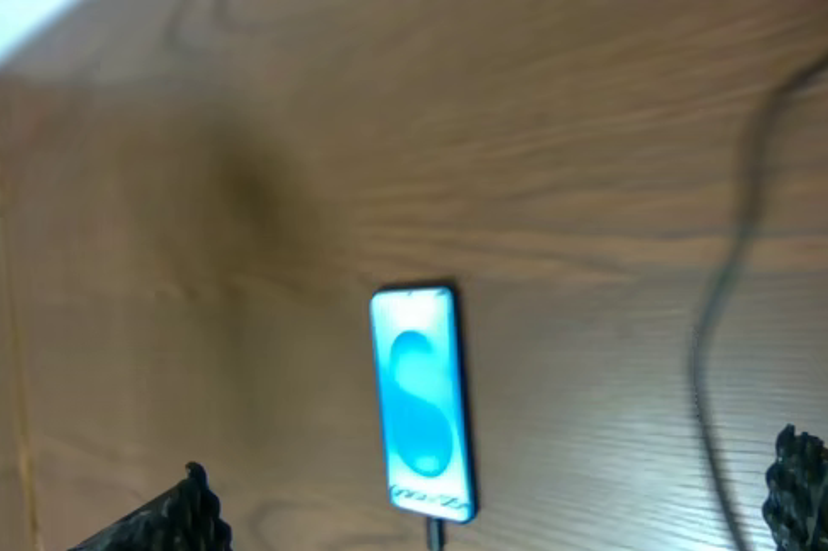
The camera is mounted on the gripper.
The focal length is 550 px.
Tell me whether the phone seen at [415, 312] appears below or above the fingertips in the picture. Above
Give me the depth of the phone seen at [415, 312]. 369mm
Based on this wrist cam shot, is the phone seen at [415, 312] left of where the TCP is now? Yes
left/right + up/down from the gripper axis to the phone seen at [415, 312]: Left 42mm, down 87mm
